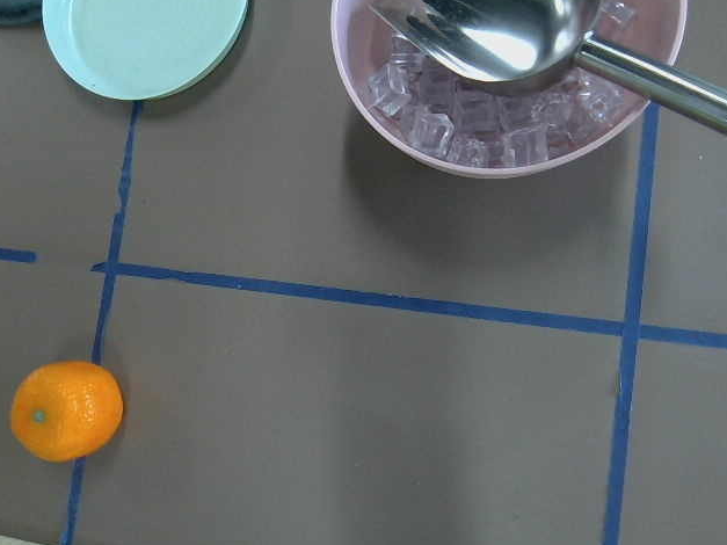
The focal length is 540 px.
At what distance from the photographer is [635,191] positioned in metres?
0.376

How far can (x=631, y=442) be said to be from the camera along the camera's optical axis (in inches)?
14.33

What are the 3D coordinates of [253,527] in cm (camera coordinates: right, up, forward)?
(-8.3, -19.2, 40.6)

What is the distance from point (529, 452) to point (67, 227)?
409 millimetres

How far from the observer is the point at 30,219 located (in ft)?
1.513

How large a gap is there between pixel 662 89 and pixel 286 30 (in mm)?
287

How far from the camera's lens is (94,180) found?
1.487ft

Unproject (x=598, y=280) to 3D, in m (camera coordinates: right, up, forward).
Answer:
(0.165, -0.005, 0.376)

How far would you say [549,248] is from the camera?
383 mm

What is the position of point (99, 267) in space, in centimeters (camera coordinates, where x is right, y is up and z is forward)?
(-21.9, 0.4, 44.6)

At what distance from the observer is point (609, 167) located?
1.248 feet

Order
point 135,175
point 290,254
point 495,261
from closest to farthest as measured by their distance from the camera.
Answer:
point 495,261 < point 290,254 < point 135,175

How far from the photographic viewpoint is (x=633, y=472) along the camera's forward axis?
0.362 metres

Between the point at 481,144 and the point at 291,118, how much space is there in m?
0.162

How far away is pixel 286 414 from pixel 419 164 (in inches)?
8.45

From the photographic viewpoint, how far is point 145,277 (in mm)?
438

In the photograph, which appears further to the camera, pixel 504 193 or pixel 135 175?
pixel 135 175

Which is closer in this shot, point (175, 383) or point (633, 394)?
point (633, 394)

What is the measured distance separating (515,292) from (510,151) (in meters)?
0.104

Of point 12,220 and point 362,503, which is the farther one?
point 12,220

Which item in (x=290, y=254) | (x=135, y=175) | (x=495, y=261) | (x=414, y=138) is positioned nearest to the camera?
(x=414, y=138)

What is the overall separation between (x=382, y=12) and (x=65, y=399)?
345 mm

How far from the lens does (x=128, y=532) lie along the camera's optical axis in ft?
1.386
